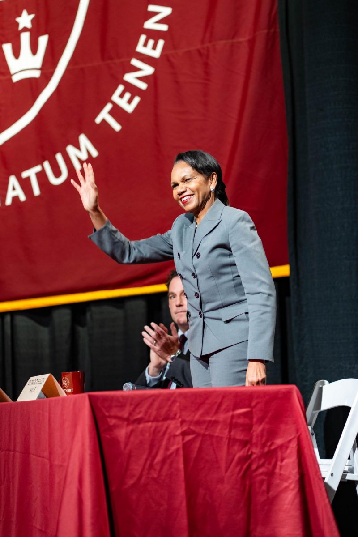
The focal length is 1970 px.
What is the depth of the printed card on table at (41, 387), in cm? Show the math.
Edges: (16, 399), (65, 393)
Real size across the view ≈ 17.4 cm
Size in pixels = sqrt((65 - 16)^2 + (399 - 393)^2) = 49 px
Depth = focal length * real size / size in pixels = 1970 * 17.4 / 49 = 699.6 cm
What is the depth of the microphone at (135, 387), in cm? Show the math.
Edges: (122, 390), (155, 388)
Real size across the view ≈ 11.8 cm
Size in pixels = sqrt((155 - 122)^2 + (390 - 388)^2) = 33 px
Depth = focal length * real size / size in pixels = 1970 * 11.8 / 33 = 704.4 cm
